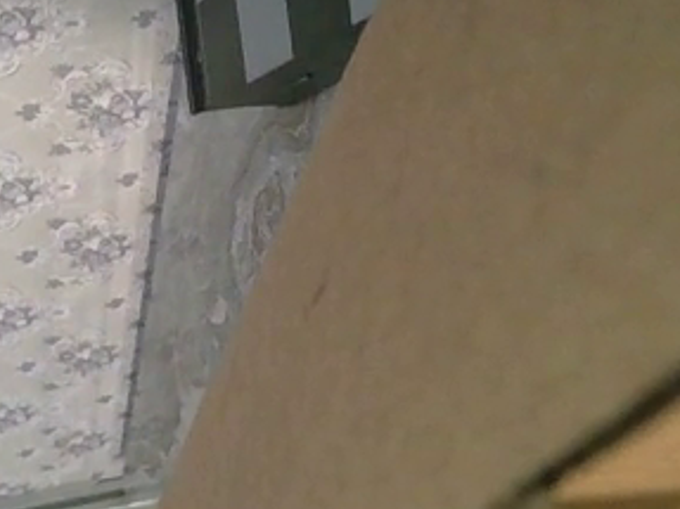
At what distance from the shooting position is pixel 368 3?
9.83 inches

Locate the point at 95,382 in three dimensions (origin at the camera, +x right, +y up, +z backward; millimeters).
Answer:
(-196, -103, -722)

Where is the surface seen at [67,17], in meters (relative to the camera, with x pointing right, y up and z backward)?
(-0.149, 0.130, -0.494)

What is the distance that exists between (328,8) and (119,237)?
15.22 inches

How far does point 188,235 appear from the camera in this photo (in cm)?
53.9

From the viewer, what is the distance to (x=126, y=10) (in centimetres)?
50.6

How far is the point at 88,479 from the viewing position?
81.5 centimetres

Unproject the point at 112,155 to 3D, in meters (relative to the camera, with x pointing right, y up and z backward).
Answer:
(-0.143, 0.063, -0.571)

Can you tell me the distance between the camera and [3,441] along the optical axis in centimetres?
72.6

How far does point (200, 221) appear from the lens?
519 mm

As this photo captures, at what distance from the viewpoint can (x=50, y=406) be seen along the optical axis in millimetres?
718

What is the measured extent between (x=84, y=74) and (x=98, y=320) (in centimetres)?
21.7

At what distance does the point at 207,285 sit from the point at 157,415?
7.09 inches

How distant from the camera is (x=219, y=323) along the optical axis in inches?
20.08

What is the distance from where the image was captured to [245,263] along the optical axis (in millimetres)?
462
